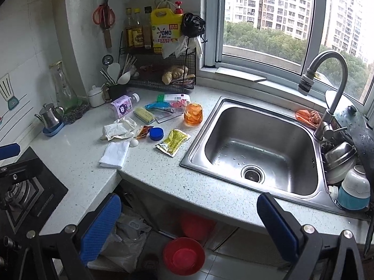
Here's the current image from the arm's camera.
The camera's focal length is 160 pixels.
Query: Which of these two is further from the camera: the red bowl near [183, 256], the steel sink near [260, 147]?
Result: the red bowl
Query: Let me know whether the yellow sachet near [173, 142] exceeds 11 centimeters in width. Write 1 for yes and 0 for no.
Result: 0
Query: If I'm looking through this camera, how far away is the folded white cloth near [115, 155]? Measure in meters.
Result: about 0.438 meters
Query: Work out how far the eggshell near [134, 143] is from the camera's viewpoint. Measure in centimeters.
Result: about 46.8 centimeters
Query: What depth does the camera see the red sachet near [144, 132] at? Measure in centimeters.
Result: about 49.5 centimeters
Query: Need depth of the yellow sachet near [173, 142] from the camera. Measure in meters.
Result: about 0.470 meters
